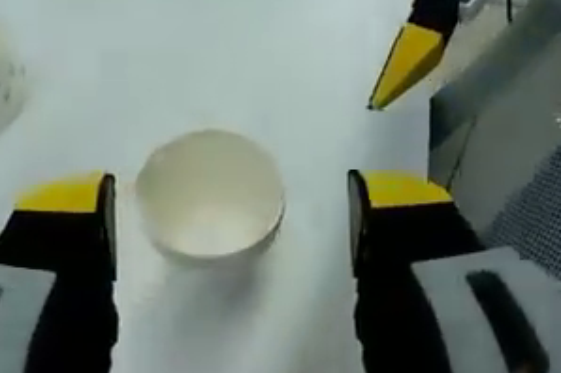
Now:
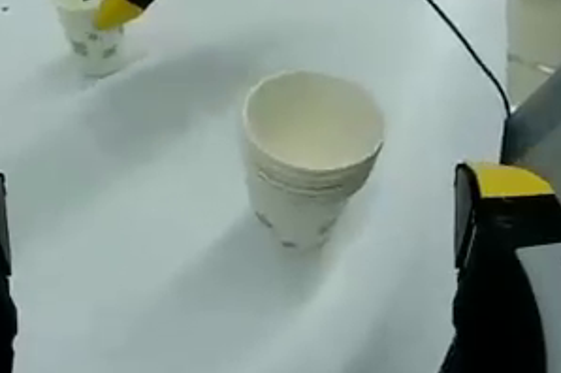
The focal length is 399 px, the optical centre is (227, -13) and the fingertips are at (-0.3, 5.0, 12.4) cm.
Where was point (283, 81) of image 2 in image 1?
[174, 150]
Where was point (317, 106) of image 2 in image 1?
[211, 179]
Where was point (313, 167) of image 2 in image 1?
[216, 252]
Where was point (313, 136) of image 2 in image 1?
[212, 215]
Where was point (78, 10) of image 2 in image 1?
out of view
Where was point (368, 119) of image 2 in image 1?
[266, 185]
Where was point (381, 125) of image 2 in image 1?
[280, 189]
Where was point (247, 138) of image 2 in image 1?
[141, 225]
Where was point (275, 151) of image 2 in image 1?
[175, 241]
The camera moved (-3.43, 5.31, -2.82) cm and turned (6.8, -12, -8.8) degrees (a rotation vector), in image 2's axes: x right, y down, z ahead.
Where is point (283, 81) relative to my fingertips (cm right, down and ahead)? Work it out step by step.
In image 1: (174, 150)
Lens distortion: noticeable, but triangulation still works here
Without the rotation = (174, 150) rotated by (-6.8, 12, 8.8) degrees = (228, 202)
Shift in y = 202 - 81 = 121 px
Pixels from centre = 202 - (-13) = 215 px
Depth = (focal length × move down - pixels from centre × move ahead) / shift = (399 × 5.31 - 215 × (-2.82)) / 121 = (2118.69 - (-606.3)) / 121 = 2724.99 / 121 = 22.5 cm
Right of the camera ≈ 3.3 cm
Down from the camera ≈ 5.5 cm
Offset = (right, down, depth) - fingertips = (3.3, 5.5, 22.5) - (-0.3, 5.0, 12.4) = (3.6, 0.5, 10.1) cm
Between the fingers? no
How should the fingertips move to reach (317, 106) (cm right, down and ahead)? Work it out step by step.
In image 1: (211, 179)
Lens distortion: noticeable, but triangulation still works here
Without the rotation = (211, 179) rotated by (-6.8, 12, 8.8) degrees = (261, 244)
Shift in y = 244 - 106 = 138 px
Pixels from centre = 244 - (-13) = 257 px
Depth = (focal length × move down - pixels from centre × move ahead) / shift = (399 × 5.31 - 257 × (-2.82)) / 138 = (2118.69 - (-724.74)) / 138 = 2843.43 / 138 = 20.6 cm
Right of the camera ≈ 4.9 cm
Down from the camera ≈ 6.5 cm
Offset = (right, down, depth) - fingertips = (4.9, 6.5, 20.6) - (-0.3, 5.0, 12.4) = (5.2, 1.5, 8.2) cm
Between the fingers? no
